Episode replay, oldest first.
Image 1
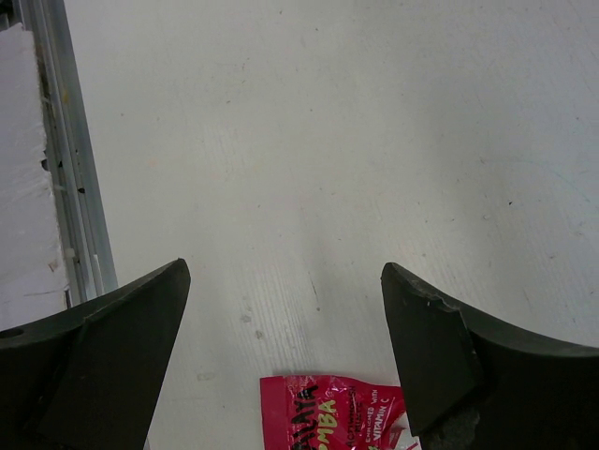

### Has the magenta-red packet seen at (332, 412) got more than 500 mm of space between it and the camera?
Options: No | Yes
No

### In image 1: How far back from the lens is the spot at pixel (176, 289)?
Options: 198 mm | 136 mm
136 mm

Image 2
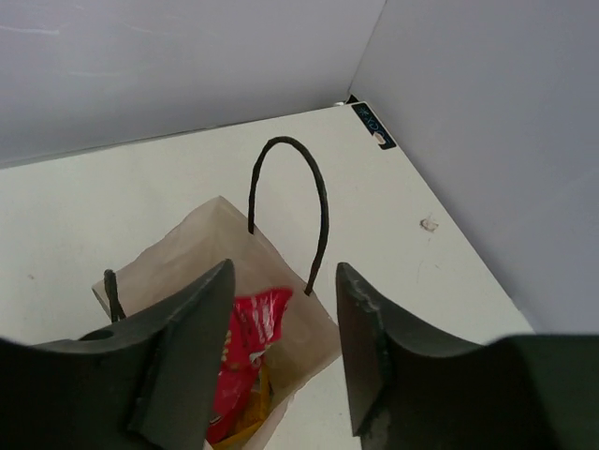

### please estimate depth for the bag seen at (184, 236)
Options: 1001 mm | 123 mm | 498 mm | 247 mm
247 mm

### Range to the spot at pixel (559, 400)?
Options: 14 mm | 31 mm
31 mm

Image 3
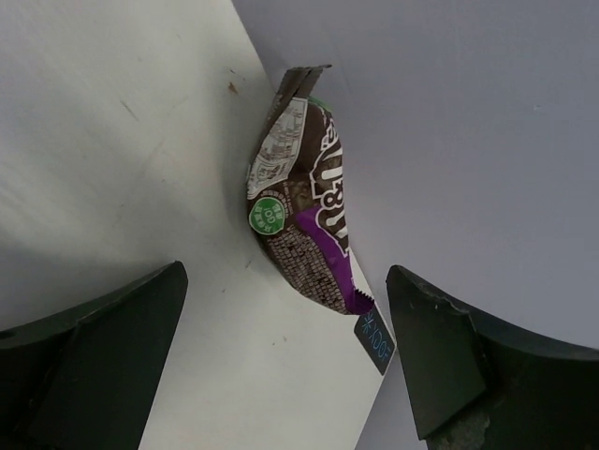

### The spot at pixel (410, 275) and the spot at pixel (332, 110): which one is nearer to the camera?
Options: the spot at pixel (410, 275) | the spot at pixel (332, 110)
the spot at pixel (410, 275)

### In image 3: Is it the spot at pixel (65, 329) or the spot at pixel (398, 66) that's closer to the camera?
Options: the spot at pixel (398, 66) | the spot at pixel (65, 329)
the spot at pixel (65, 329)

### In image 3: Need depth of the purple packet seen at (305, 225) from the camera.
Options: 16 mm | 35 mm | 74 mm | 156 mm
156 mm

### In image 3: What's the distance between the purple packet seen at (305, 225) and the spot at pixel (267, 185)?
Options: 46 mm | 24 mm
24 mm

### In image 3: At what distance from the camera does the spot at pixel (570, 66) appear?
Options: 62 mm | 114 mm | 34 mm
114 mm

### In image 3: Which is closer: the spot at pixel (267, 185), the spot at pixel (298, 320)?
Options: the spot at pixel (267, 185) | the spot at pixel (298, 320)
the spot at pixel (267, 185)

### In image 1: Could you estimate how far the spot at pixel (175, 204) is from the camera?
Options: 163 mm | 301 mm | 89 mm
301 mm

